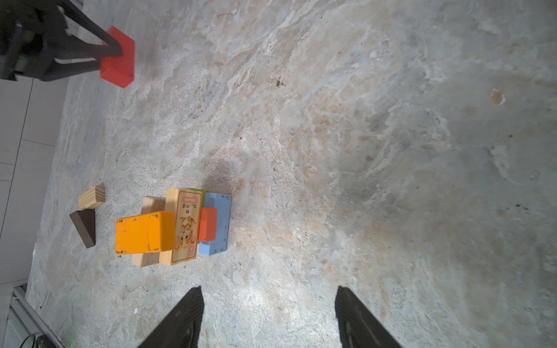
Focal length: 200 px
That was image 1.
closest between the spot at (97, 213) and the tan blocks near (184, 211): The tan blocks near (184, 211).
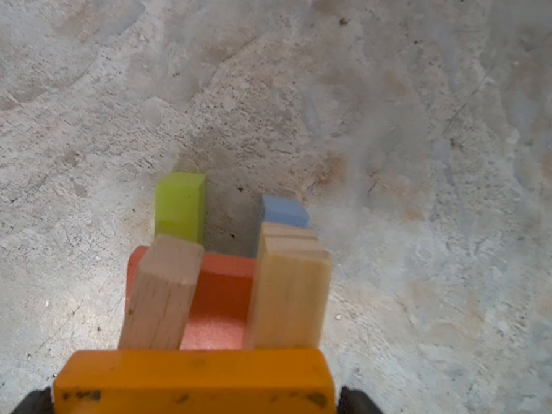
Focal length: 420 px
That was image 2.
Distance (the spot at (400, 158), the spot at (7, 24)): 6.5 inches.
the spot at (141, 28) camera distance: 6.0 inches.
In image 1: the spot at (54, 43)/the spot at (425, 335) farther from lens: The spot at (54, 43).
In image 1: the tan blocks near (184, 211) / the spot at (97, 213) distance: 12.1 inches.
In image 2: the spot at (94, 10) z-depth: 5.9 inches.
